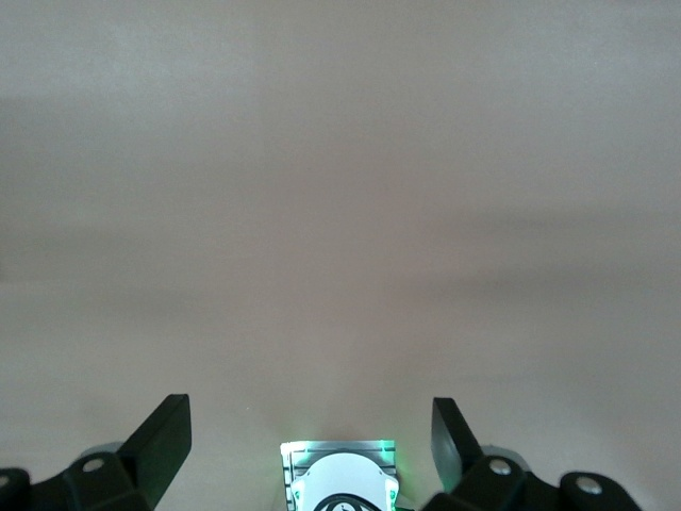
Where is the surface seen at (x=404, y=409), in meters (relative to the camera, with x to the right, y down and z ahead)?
(0.102, 0.251, 0.679)

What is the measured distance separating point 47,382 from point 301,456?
439 millimetres

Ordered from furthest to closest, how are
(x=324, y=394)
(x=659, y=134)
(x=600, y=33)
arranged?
(x=324, y=394) → (x=659, y=134) → (x=600, y=33)

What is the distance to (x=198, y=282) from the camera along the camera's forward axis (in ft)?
2.011

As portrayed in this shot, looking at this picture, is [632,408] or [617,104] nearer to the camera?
[617,104]

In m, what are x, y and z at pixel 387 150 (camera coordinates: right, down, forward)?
(0.060, -0.142, 0.550)

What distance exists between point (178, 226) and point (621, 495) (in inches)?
23.04

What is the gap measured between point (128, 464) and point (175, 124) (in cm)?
51.6

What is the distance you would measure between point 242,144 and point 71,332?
40.8cm

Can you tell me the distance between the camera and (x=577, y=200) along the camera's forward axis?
1.862ft

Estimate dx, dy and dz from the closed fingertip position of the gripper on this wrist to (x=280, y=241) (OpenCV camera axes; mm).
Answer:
(-79, -83, 428)

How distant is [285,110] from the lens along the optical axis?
536 millimetres

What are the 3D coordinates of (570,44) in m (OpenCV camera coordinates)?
(0.283, -0.265, 0.507)

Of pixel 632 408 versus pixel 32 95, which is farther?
pixel 632 408

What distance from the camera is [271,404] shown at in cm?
67.9

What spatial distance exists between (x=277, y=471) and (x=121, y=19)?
0.725 meters

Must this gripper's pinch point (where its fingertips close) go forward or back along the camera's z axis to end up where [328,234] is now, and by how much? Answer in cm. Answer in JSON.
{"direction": "forward", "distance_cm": 42.4}

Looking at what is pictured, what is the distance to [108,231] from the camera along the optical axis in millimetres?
591

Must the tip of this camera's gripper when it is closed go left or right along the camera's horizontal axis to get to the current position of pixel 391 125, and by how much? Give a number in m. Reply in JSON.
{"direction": "right", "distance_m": 0.074}

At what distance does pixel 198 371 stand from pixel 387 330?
31.1cm

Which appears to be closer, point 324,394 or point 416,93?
point 416,93

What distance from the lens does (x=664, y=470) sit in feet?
2.334

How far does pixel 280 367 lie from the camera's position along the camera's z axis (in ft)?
2.156

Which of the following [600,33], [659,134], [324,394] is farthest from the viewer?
[324,394]

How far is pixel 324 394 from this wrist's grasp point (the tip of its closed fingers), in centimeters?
53.5

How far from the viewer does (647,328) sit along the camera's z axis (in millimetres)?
627

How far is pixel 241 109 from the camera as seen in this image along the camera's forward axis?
1.760 feet
